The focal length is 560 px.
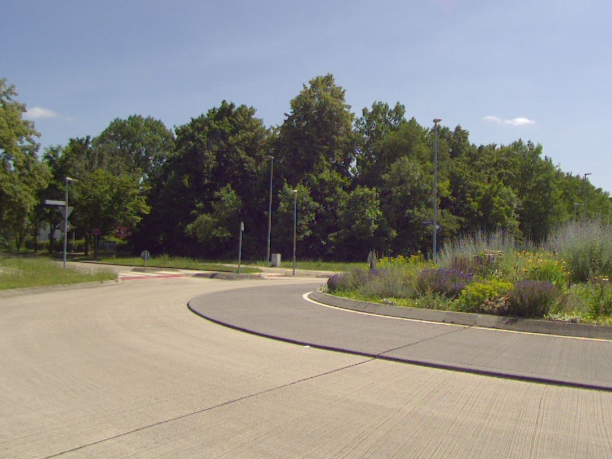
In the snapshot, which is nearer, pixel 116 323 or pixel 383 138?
pixel 116 323

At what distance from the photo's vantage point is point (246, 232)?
53.6 metres

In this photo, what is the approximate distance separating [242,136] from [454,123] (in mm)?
26736

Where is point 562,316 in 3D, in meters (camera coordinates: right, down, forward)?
(4.03, 1.31, 8.69)

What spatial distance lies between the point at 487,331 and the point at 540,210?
6584cm

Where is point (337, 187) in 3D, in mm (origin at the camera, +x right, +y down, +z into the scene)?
(2904, -3698, 50604)

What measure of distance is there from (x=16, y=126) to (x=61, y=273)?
104ft

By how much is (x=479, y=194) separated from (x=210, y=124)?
29350mm

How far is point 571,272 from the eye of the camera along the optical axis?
12.9m

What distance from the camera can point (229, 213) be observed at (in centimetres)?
5432

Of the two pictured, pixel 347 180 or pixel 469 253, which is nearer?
pixel 469 253

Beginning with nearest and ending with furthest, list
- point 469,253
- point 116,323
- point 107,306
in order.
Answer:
point 116,323 < point 107,306 < point 469,253

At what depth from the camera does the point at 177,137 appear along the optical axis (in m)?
63.0

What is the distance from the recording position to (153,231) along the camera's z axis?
65.6 metres

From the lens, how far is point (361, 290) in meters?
11.9

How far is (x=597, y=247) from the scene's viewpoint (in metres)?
12.8

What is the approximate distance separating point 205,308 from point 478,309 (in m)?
5.08

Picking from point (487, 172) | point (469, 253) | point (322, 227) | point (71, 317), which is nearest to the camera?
point (71, 317)

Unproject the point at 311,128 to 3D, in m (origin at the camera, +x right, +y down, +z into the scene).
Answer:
(0.55, -9.53, 54.59)

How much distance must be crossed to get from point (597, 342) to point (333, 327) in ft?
12.1

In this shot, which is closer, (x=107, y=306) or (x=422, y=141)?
(x=107, y=306)

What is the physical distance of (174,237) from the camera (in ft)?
213

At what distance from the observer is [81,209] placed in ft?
184
